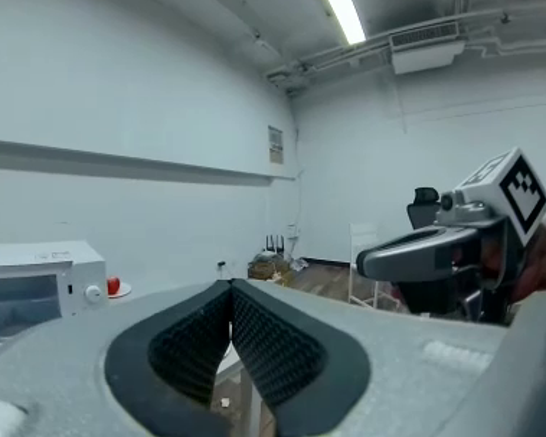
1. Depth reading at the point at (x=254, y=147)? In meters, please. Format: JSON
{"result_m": 2.68}
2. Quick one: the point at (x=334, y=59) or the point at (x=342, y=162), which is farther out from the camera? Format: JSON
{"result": "point at (x=342, y=162)"}
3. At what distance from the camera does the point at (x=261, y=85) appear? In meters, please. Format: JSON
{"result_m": 2.79}
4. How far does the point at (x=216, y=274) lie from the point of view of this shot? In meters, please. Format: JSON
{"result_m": 2.43}
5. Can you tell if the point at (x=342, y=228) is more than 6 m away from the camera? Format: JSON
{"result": false}
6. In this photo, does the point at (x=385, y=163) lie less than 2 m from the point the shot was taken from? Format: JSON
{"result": false}
